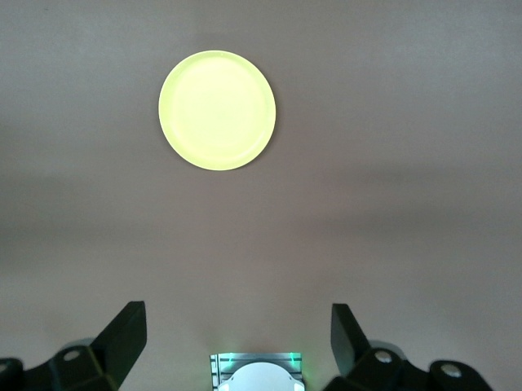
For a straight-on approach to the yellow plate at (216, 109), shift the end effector 2.4 in left and 6.3 in up.
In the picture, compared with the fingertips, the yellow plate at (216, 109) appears higher.
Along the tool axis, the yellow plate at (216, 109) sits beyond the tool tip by 14.4 in.
